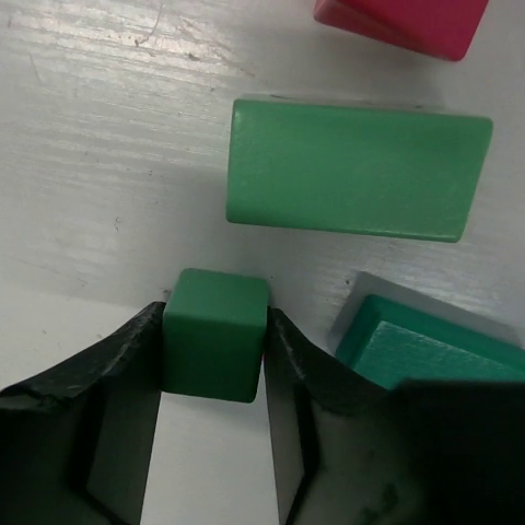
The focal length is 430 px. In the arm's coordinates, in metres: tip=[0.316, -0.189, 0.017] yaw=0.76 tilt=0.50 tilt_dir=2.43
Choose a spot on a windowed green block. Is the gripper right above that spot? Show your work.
Windowed green block: pixel (395, 343)
Where the gripper would land: (213, 314)
Offset right in the image ~ 0.058 m
Offset up in the image ~ -0.001 m
Image right, in the arm's axes = (cos(yaw), sin(yaw)) = (cos(0.76), sin(0.76)) = (0.725, 0.689)
Image up, in the arm's axes = (-sin(yaw), cos(yaw)) = (-0.689, 0.725)
Move = offset right * image right + offset up * image up = 0.058 * (0.725, 0.689) + (-0.001) * (-0.689, 0.725) = (0.043, 0.039) m
Goal = tip + move = (0.316, -0.189) + (0.043, 0.039) = (0.359, -0.150) m
Length of the move = sqrt(0.043**2 + 0.039**2) = 0.058 m
Lined up (within 0.02 m)? 0.058 >= 0.02, so no
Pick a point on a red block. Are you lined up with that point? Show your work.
Red block: pixel (435, 27)
Where the gripper would land: (213, 314)
Offset right in the image ~ 0.054 m
Offset up in the image ~ 0.086 m
Image right, in the arm's axes = (cos(yaw), sin(yaw)) = (cos(0.76), sin(0.76)) = (0.725, 0.689)
Image up, in the arm's axes = (-sin(yaw), cos(yaw)) = (-0.689, 0.725)
Move = offset right * image right + offset up * image up = 0.054 * (0.725, 0.689) + 0.086 * (-0.689, 0.725) = (-0.020, 0.100) m
Goal = tip + move = (0.316, -0.189) + (-0.020, 0.100) = (0.296, -0.089) m
Length of the move = sqrt((-0.020)**2 + 0.100**2) = 0.102 m
Lined up (within 0.02 m)? 0.102 >= 0.02, so no
